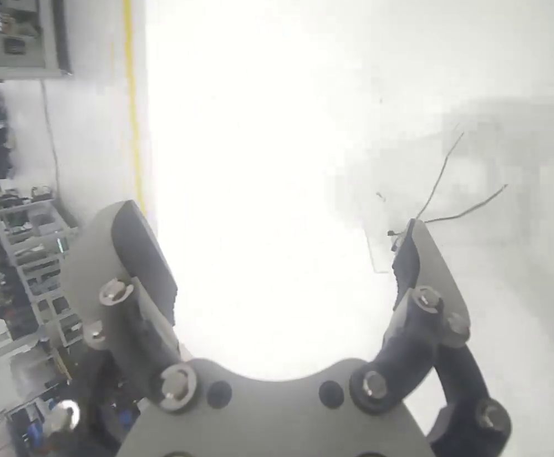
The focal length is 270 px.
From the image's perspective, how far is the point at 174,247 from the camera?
49.5 centimetres

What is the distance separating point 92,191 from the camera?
2829mm

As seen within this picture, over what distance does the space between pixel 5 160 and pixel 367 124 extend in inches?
266.10

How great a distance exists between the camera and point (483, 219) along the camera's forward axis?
0.184 meters

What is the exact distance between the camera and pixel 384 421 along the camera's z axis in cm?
5.8

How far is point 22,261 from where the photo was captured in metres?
2.989

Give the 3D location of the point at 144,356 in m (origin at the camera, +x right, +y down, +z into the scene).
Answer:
(-0.035, 0.034, 0.071)

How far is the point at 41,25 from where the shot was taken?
1985 mm

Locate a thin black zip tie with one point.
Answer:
(439, 182)

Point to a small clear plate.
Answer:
(377,250)

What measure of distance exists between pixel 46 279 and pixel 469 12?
4.310m

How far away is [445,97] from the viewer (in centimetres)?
17.4

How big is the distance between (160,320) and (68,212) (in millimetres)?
4824

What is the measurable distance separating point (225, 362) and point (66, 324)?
4.221 meters

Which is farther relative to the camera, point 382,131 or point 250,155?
point 250,155

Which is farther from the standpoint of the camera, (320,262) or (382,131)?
(320,262)

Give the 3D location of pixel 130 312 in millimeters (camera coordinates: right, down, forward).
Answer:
(-41, 24, 75)

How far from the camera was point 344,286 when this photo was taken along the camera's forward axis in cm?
28.2

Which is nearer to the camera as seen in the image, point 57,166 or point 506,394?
point 506,394
